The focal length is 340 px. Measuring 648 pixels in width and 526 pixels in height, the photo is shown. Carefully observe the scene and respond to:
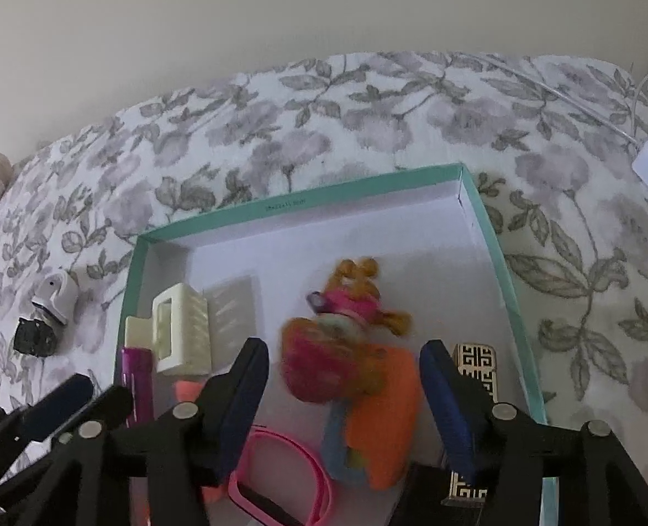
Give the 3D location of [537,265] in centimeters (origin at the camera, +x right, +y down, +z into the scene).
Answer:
(13.2, 0.2, 18.1)

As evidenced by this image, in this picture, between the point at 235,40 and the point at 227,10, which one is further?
the point at 235,40

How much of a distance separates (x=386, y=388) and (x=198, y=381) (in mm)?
115

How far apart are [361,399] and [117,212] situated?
28.9cm

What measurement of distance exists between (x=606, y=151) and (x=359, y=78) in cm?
24.5

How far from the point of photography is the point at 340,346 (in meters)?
0.142

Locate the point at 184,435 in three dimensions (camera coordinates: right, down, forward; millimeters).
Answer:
(-32, 40, 66)

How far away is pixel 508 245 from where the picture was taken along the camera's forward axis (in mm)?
192

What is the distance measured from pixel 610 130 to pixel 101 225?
50.4cm

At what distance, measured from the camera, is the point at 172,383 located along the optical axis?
7.36 inches

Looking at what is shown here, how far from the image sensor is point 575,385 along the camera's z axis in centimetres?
14.3

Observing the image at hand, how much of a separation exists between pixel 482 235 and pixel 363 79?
21.1 centimetres

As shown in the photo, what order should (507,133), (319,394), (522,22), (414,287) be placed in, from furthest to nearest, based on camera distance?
(522,22), (507,133), (414,287), (319,394)

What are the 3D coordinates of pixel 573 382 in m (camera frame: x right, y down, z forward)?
(0.139, 0.068, 0.145)

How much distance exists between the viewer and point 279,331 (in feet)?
0.648

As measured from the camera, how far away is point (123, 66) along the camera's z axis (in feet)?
1.196

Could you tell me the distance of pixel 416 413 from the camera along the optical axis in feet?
0.473

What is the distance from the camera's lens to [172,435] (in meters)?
0.065

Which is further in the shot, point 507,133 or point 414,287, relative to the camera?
point 507,133

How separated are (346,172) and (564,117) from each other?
0.208 metres

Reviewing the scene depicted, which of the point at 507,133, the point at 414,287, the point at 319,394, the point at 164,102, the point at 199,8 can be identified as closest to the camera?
the point at 319,394

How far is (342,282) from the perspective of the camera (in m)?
0.180

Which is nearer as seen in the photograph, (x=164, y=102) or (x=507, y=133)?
(x=507, y=133)
